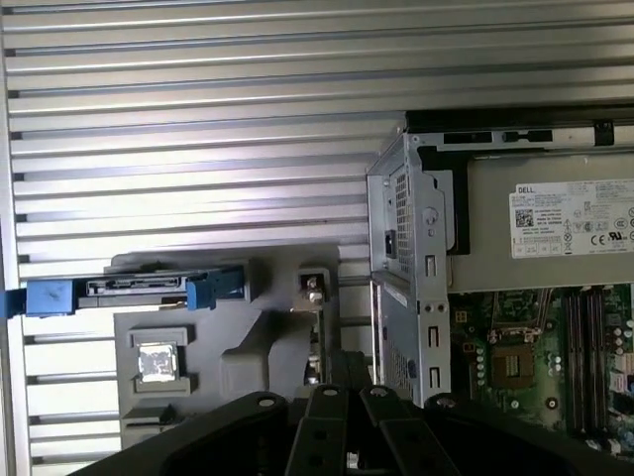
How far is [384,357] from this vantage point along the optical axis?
12.53 inches

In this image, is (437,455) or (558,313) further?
(558,313)

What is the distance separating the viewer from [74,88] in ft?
1.237

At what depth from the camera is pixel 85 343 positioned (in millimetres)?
380

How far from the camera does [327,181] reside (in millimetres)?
379

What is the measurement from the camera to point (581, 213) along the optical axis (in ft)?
0.735

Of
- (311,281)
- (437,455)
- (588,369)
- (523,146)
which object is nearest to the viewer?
(437,455)

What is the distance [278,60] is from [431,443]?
369 millimetres

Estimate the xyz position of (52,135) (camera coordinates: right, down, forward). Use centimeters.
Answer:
(-25.9, -10.4, 37.8)

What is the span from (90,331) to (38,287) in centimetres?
18.3

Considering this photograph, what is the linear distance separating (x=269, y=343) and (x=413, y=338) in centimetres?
14.4

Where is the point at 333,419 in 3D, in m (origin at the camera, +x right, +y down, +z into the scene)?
(0.004, 0.045, 0.099)

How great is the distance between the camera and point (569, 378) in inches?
14.39

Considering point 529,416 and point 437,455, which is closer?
point 437,455

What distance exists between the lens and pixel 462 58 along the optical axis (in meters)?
0.375

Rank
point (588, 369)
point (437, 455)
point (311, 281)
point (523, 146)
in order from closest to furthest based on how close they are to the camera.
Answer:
point (437, 455), point (523, 146), point (311, 281), point (588, 369)

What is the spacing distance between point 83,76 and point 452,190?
36.8cm

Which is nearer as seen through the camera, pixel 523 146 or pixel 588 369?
pixel 523 146

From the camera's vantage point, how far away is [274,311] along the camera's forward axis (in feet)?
1.225

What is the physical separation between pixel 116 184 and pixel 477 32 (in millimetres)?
380

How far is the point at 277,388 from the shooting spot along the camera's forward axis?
0.374 m

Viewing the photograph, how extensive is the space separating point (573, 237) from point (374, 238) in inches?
6.79

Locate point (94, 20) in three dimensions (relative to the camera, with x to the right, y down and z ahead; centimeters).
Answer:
(-21.6, -21.5, 37.5)
